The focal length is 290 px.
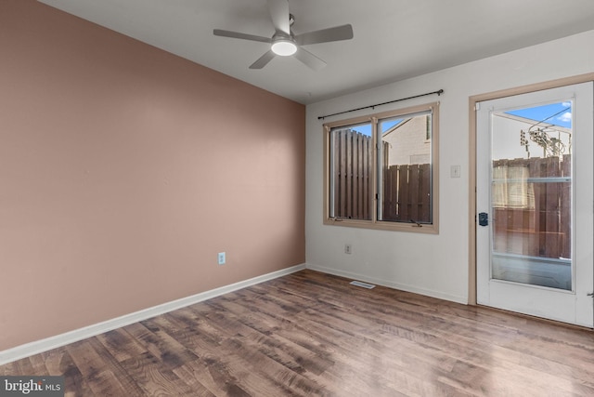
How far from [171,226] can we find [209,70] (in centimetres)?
178

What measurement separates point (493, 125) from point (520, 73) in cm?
51

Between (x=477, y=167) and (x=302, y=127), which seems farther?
(x=302, y=127)

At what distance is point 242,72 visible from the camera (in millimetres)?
3369

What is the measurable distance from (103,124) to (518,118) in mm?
3858

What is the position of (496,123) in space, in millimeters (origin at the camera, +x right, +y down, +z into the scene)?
(2041, -771, 2947)

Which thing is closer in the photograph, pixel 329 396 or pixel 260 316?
pixel 329 396

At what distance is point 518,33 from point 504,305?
254 centimetres

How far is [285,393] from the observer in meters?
1.70

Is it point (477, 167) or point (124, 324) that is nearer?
point (124, 324)

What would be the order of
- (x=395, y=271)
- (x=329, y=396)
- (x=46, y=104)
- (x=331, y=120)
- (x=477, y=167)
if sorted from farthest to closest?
1. (x=331, y=120)
2. (x=395, y=271)
3. (x=477, y=167)
4. (x=46, y=104)
5. (x=329, y=396)

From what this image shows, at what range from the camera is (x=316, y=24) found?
93.8 inches

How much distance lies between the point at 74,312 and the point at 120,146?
1421mm

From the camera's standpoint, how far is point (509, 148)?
2877 mm

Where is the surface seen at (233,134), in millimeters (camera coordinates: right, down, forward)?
(-777, -783, 3516)

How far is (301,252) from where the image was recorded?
14.9 feet

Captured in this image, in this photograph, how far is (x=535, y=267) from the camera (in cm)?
276

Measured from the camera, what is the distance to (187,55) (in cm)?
295

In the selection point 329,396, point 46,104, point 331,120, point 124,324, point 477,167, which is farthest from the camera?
point 331,120

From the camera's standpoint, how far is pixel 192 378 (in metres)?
1.84

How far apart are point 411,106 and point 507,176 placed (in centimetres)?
128

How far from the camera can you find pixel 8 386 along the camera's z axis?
1764 millimetres

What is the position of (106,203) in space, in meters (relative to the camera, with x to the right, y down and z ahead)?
(-1.65, 0.04, 2.48)
